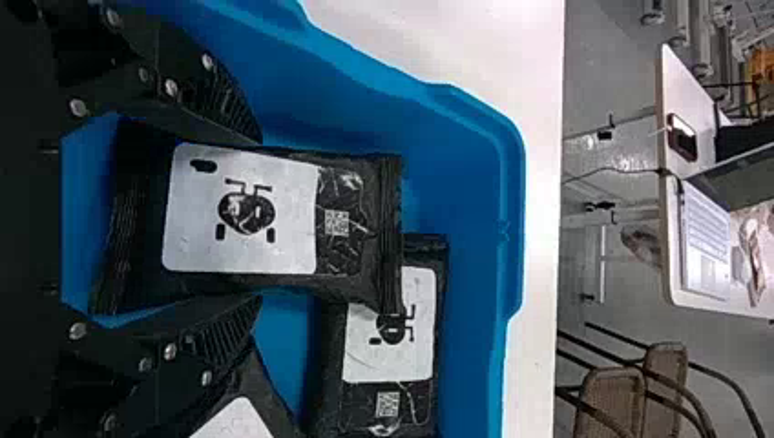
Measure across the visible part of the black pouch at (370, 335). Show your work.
Actual size ≈ 7.1 cm
Edges: (322, 332), (437, 341)
Apparent size = √((437 - 322)² + (341 - 332)²) = 115 px
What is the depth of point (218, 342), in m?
0.14
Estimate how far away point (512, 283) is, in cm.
24.3
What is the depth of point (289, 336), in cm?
22.4
